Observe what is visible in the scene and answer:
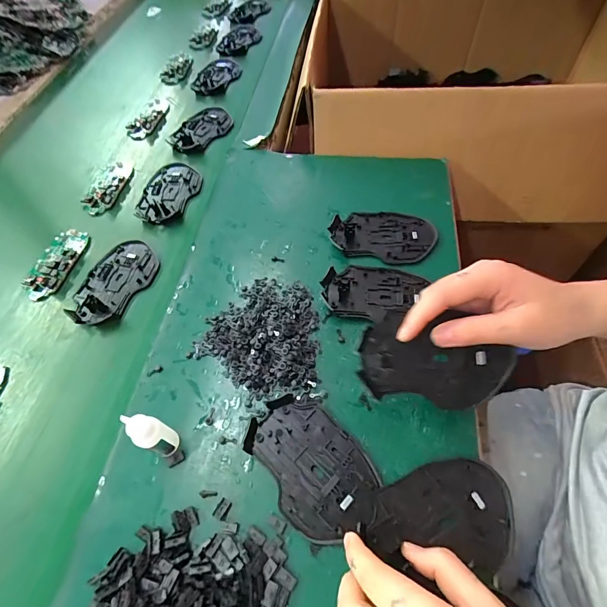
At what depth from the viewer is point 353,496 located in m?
0.271

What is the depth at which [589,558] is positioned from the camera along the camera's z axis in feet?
0.920

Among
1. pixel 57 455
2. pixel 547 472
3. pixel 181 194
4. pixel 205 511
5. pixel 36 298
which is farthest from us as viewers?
pixel 181 194

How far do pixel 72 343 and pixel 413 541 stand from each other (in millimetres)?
355

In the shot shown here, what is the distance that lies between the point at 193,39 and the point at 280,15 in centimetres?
19.9

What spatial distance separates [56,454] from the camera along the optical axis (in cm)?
31.4

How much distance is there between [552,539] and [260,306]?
34.1 centimetres

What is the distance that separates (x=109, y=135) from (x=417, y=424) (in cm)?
61.1

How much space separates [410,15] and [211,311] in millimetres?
778

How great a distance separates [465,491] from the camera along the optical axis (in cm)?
26.9

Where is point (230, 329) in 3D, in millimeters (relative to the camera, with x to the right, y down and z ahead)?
(-72, 26, 352)

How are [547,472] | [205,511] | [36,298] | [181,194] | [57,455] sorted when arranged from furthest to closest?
[181,194], [36,298], [547,472], [57,455], [205,511]

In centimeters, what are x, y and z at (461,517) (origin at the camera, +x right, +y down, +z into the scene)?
(11.4, 15.4, 26.0)

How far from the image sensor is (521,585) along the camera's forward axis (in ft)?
1.133

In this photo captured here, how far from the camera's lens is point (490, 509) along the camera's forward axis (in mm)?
262

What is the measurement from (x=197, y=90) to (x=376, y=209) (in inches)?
16.03

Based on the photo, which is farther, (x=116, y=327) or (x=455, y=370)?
(x=116, y=327)

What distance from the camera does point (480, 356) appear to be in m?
0.278

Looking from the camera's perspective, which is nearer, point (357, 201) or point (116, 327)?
point (116, 327)

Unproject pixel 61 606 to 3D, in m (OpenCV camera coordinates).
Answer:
(-0.168, 0.211, 0.252)

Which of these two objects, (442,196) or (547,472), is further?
(442,196)

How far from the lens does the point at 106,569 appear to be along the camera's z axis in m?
0.253

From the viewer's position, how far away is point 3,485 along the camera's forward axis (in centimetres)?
30.1
